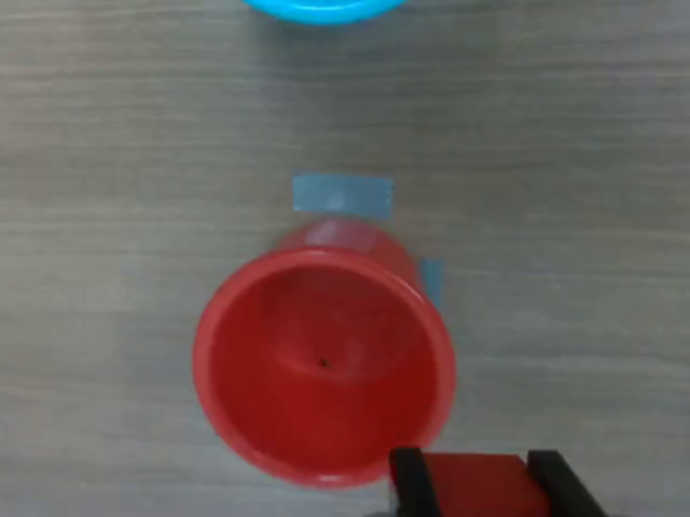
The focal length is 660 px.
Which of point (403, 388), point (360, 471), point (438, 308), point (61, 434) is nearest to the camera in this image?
point (360, 471)

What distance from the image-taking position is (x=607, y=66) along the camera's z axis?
0.871 ft

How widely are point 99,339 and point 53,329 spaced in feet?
0.075

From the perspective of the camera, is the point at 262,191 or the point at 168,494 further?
the point at 168,494

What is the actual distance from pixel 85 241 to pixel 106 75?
7.6 centimetres

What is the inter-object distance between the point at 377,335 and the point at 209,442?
0.353ft

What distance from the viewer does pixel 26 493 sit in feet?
1.161

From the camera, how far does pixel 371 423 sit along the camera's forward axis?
275 mm

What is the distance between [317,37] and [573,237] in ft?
0.453

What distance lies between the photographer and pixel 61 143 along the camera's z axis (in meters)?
0.294

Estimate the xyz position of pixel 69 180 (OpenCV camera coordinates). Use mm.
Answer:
(-123, -36, 298)

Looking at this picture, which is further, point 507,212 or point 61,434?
point 61,434

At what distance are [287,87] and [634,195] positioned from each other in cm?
15.3

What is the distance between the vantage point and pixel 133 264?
1.012ft

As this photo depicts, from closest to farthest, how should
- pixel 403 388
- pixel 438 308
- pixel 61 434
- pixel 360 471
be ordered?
pixel 360 471
pixel 403 388
pixel 438 308
pixel 61 434

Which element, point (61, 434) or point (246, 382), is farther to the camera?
point (61, 434)

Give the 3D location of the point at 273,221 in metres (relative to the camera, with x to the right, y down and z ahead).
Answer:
(-0.032, -0.018, 0.296)

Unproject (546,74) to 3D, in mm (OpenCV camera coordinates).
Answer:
(82, -75, 268)

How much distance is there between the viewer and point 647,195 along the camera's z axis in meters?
0.280

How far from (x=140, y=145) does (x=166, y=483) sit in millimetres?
175

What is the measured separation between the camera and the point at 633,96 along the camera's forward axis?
10.56 inches

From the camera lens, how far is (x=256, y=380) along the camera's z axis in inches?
10.91

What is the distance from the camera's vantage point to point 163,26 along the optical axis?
275mm
